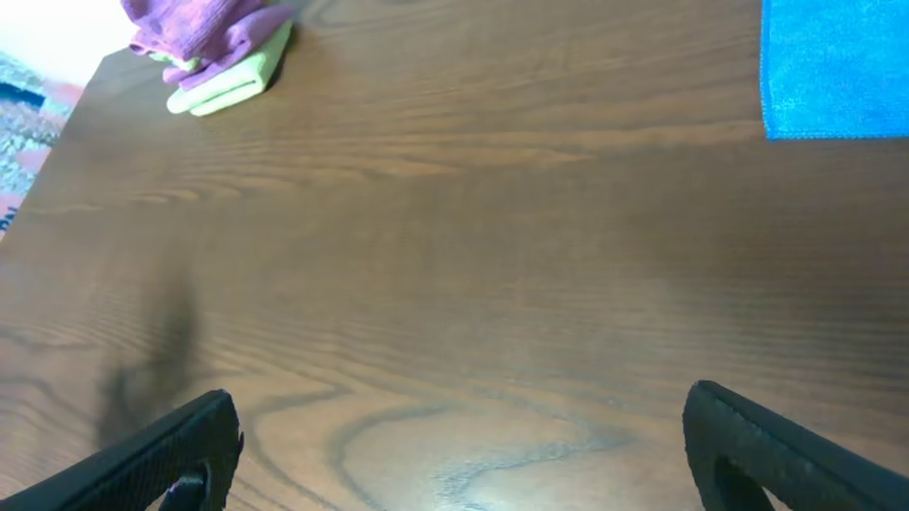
The gap between the jaw tips and the cloth at pixel (834, 41) is about 32.7 centimeters.
